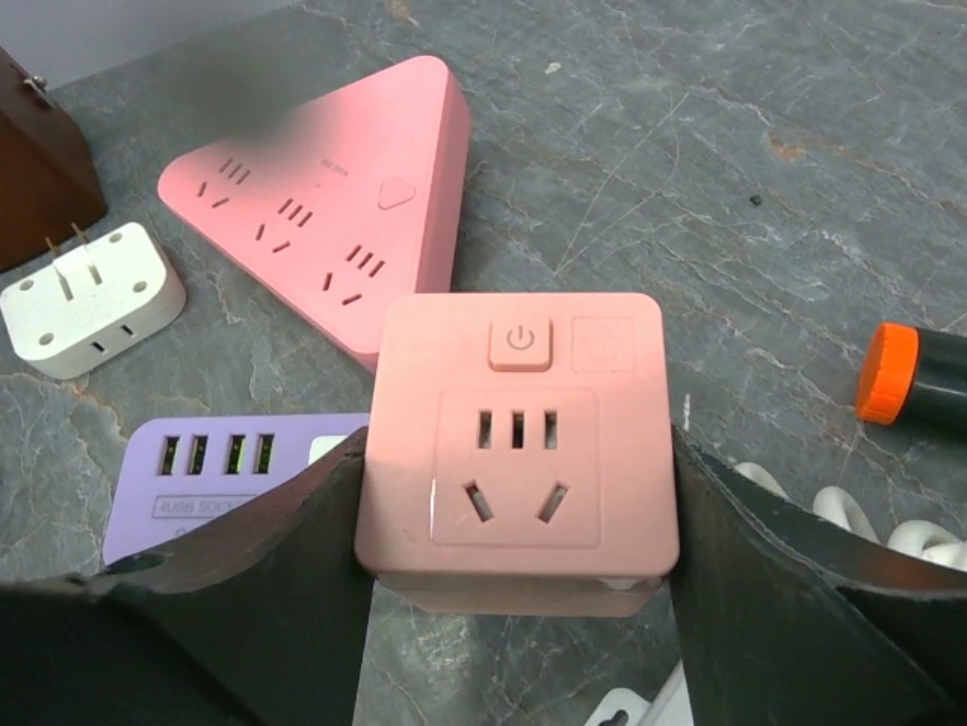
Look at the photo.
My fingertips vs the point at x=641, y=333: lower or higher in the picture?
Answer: Lower.
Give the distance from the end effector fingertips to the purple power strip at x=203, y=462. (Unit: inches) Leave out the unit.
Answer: 4.5
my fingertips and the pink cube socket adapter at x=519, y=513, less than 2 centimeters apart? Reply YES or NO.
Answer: NO.
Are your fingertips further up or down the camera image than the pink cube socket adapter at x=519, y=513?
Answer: Up.
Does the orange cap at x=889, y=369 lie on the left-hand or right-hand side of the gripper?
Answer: right
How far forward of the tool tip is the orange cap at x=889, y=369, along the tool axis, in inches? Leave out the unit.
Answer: 1.6
